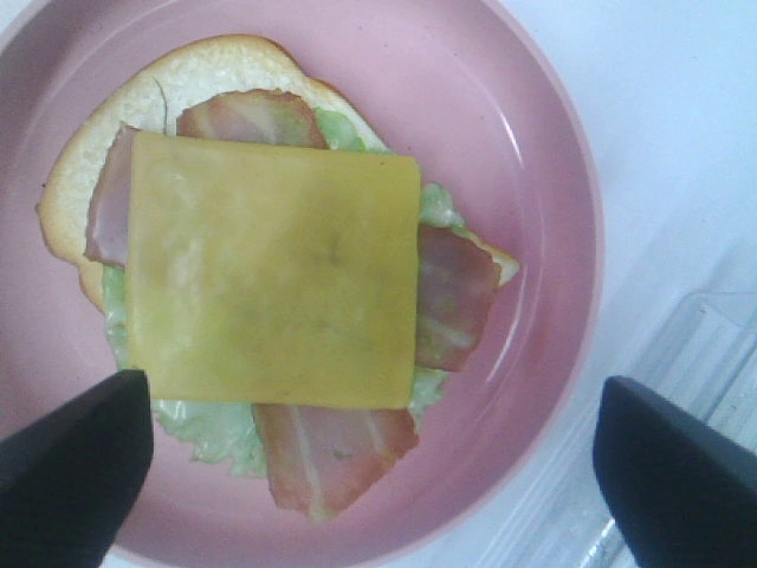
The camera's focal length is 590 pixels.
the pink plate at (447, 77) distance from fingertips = 13.2 cm
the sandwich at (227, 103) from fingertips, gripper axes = 4.3 cm left, 5.3 cm up, 8.1 cm forward
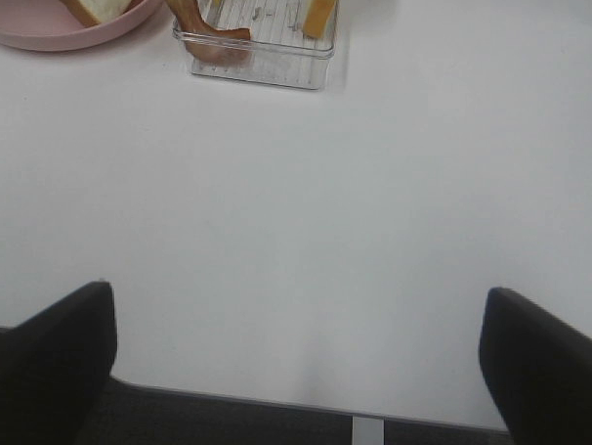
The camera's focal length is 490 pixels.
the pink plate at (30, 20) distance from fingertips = 44.3 cm
